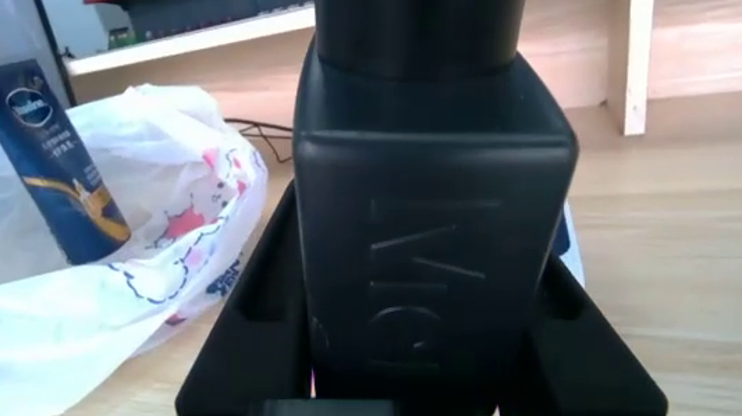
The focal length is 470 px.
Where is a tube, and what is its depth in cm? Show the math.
Pixel: (50, 160)
Edge pixels: (19, 175), (81, 140)
Size in pixels = √((81 - 19)² + (175 - 140)²) = 71 px
True size ≈ 5.9 cm
Depth = focal length · true size / size in pixels = 470 · 5.9 / 71 = 39.1 cm
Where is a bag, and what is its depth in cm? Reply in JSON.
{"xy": [127, 272], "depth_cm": 30.5}
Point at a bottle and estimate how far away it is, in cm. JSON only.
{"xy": [433, 230], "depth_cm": 6.2}
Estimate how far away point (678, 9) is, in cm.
44.8
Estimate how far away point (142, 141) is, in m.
0.468
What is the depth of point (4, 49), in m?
0.610
